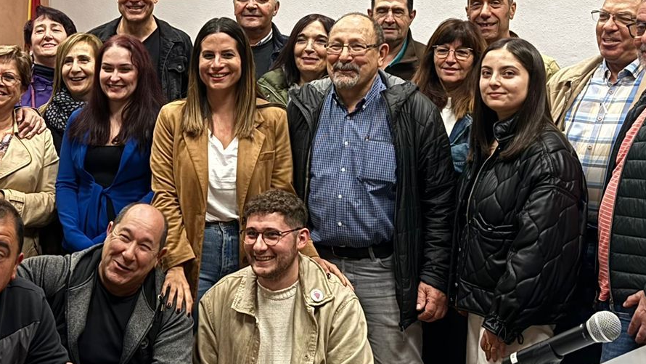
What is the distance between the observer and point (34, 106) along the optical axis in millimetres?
3937

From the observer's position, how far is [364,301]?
10.9 ft

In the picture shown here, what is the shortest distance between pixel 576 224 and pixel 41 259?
5.27 feet

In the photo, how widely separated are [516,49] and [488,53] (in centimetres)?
9

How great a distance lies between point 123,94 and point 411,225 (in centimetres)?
107

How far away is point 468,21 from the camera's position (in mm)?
3928

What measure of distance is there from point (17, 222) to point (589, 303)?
1.75 metres

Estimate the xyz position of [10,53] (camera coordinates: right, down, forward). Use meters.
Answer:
(-1.11, -0.45, 3.48)

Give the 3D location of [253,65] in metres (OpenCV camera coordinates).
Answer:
(-0.23, -0.39, 3.34)

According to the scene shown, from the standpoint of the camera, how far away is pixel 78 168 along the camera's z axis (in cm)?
337

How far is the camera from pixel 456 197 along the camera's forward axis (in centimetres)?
337

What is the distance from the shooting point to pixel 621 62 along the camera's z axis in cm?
338

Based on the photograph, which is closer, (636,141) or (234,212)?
(636,141)

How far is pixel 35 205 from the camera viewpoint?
134 inches

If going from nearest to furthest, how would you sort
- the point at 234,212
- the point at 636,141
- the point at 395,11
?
the point at 636,141 < the point at 234,212 < the point at 395,11

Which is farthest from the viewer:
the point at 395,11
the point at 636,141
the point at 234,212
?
the point at 395,11

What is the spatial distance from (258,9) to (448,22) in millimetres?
789

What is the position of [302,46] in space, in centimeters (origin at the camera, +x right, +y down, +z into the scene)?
(-8, -52, 382)

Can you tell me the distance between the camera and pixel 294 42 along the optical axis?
3.91 meters

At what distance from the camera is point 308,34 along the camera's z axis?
381 centimetres

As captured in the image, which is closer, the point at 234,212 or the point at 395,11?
the point at 234,212

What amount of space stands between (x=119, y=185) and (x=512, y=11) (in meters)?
1.79

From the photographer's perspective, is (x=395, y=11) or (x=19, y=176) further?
(x=395, y=11)
